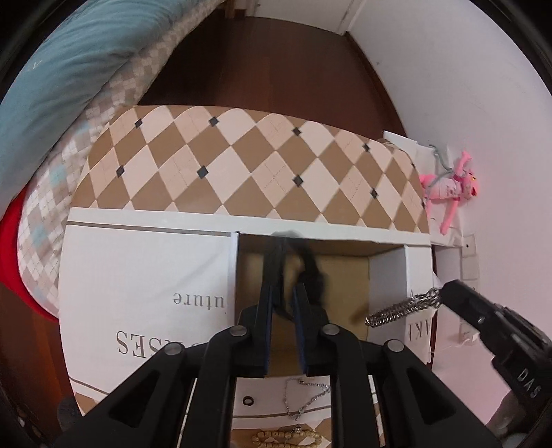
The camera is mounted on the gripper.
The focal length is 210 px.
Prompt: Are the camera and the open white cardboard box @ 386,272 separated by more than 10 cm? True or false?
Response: true

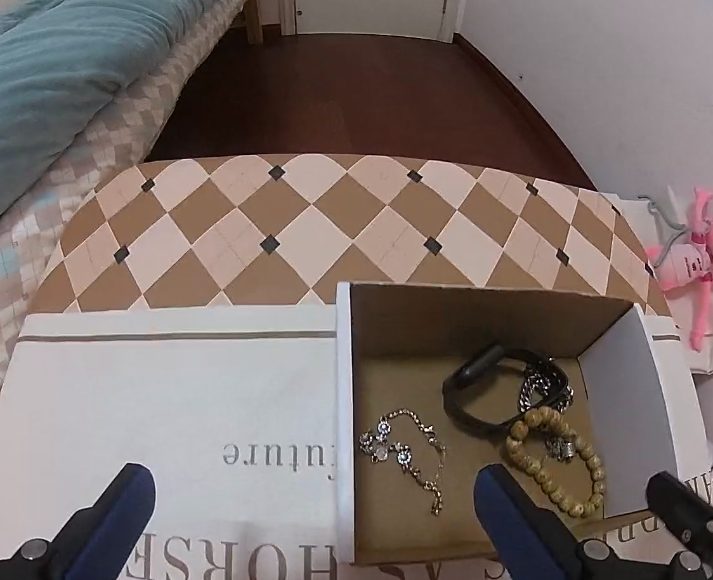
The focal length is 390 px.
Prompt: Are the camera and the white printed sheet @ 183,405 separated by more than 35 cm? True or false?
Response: false

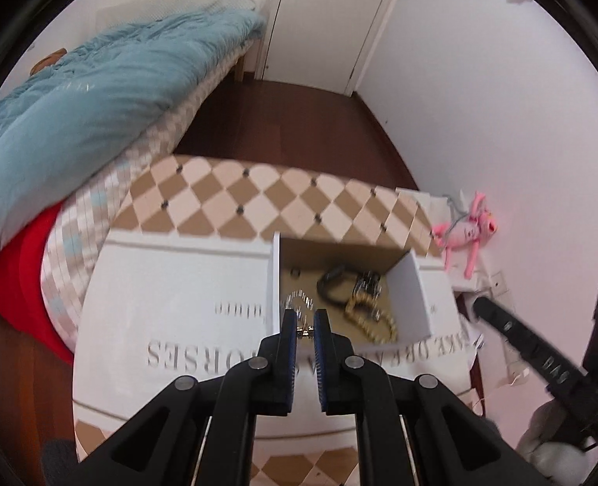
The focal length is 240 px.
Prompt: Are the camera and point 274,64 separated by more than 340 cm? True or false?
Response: false

